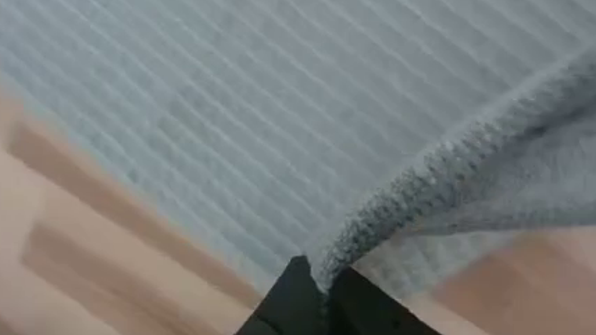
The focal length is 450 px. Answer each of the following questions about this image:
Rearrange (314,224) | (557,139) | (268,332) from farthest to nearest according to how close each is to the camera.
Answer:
1. (314,224)
2. (557,139)
3. (268,332)

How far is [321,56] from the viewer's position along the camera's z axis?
0.162m

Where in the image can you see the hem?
[407, 200]

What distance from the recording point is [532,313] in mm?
160

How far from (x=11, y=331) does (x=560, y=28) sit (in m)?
0.255

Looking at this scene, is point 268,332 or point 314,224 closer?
point 268,332

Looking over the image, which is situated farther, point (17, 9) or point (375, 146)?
point (17, 9)

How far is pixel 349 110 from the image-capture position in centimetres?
16.2

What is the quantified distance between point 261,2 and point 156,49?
0.045m

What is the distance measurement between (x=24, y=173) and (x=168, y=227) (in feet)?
0.235

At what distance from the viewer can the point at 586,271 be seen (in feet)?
0.512

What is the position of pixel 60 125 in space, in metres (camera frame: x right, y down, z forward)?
(-0.100, -0.018, 0.184)

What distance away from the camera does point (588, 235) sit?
0.507 ft

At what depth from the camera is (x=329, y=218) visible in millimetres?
168

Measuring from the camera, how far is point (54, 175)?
18.7cm

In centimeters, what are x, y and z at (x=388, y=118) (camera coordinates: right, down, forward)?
(3.1, -1.7, 16.0)

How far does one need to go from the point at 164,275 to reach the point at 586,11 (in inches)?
6.91

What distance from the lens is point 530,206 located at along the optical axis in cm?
15.1
